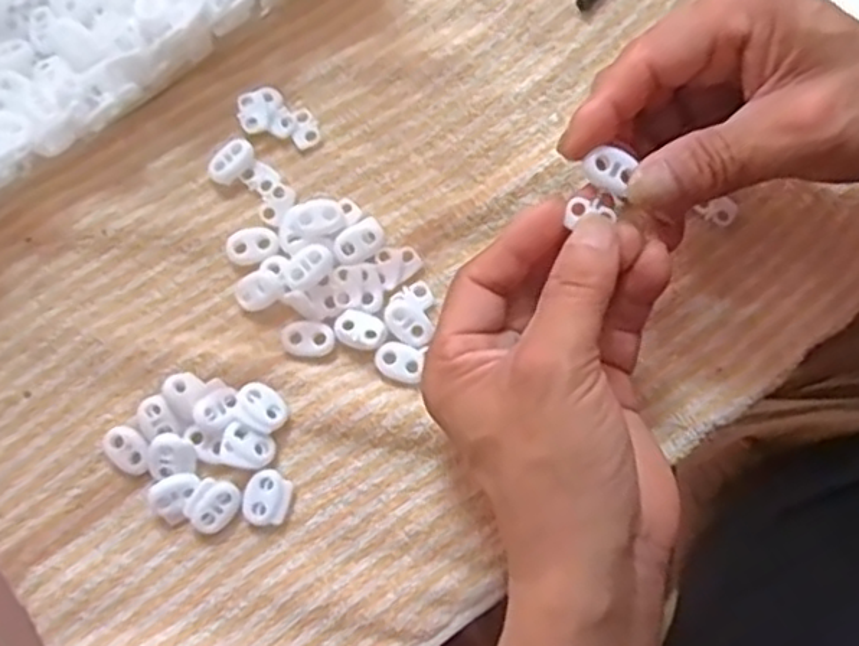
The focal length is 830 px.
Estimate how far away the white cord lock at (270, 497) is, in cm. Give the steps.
Opposite edges: (267, 469), (267, 526)
Physical size ≈ 2.3 cm
Apparent size = 526 - 469 = 57 px
Distance from the camera = focal length × physical size / apparent size = 830 × 2.3 / 57 = 33.5 cm
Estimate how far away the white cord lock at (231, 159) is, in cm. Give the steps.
Opposite edges: (212, 180), (250, 143)
Physical size ≈ 2.4 cm
Apparent size = √((250 - 212)² + (180 - 143)²) = 53 px
Distance from the camera = focal length × physical size / apparent size = 830 × 2.4 / 53 = 37.6 cm
